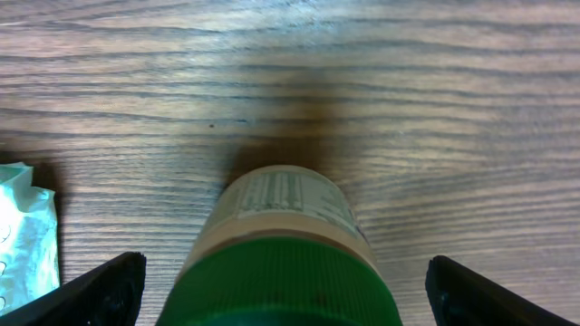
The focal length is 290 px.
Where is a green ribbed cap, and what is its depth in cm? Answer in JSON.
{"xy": [275, 281], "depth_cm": 6.1}
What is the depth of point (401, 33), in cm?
11.7
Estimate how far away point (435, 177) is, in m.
0.135
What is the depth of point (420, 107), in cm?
12.6
